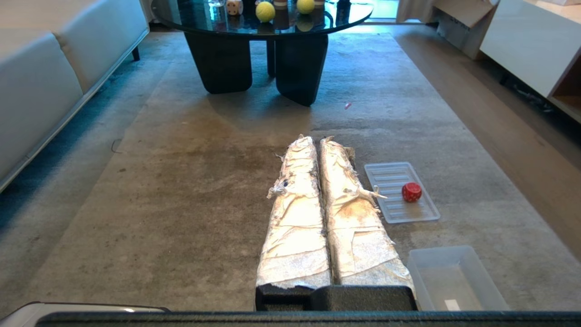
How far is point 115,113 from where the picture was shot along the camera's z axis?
1.360m

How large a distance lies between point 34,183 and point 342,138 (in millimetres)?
1165

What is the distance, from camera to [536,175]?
1.100 meters

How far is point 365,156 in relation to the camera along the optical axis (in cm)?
116.0

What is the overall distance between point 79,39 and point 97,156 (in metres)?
0.453

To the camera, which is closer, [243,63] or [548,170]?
[548,170]

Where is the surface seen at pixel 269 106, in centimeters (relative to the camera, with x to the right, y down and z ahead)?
(-10.9, -28.4, 141.8)

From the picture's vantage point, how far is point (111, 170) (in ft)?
3.552

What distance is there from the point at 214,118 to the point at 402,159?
83.9cm

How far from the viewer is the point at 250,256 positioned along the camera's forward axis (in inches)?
32.83

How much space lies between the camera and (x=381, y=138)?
1248 millimetres

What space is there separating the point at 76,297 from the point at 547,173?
161.2cm

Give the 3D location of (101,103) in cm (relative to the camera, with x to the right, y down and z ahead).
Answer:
(-93.5, -30.4, 142.3)

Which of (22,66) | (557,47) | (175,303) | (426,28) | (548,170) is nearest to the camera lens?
(175,303)

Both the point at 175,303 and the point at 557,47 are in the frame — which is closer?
the point at 175,303

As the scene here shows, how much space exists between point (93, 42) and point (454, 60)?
200.4cm

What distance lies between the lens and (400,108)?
4.700 feet

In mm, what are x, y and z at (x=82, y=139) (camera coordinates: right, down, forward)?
(-882, -107, 1216)

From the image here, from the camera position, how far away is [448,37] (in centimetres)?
208.8

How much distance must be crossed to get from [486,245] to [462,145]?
499mm

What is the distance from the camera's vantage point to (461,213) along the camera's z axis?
3.139 feet

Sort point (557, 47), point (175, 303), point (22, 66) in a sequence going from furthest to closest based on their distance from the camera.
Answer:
1. point (557, 47)
2. point (22, 66)
3. point (175, 303)

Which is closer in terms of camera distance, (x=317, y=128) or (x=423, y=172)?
(x=423, y=172)
